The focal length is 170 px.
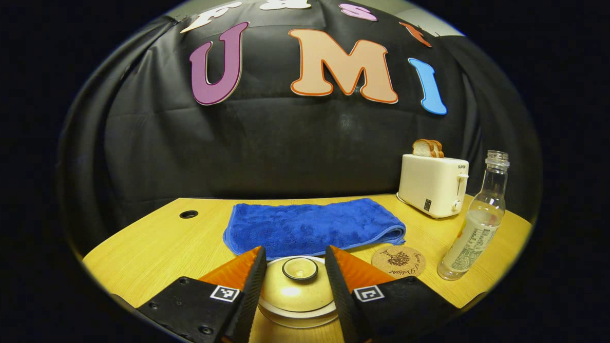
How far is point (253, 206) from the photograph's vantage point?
1.136ft

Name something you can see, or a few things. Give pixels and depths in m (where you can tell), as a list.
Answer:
- round cork coaster (398,261): 0.175 m
- round knob (300,268): 0.111 m
- folded blue towel (312,227): 0.256 m
- bottle (474,231)
- white toaster (433,184): 0.299 m

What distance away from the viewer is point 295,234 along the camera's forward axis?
23.9cm

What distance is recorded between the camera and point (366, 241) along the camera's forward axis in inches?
8.59

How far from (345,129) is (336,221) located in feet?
0.968

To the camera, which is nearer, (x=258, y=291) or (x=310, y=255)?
(x=258, y=291)

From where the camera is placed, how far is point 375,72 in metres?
0.403

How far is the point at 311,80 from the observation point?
392 millimetres

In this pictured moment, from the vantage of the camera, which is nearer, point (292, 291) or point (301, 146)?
point (292, 291)

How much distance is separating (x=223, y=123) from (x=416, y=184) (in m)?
0.573

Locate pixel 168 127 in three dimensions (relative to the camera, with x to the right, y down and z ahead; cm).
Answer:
(-44.8, -17.7, 38.7)

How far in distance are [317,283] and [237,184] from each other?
0.426 meters

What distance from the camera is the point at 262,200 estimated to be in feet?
1.565

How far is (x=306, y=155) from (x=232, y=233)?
0.304m

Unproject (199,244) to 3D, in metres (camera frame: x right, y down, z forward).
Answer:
(-0.185, 0.145, 0.218)

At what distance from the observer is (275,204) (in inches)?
17.64

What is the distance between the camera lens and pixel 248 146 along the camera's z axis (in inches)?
17.17

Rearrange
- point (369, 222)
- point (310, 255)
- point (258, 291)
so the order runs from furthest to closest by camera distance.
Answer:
point (369, 222)
point (310, 255)
point (258, 291)
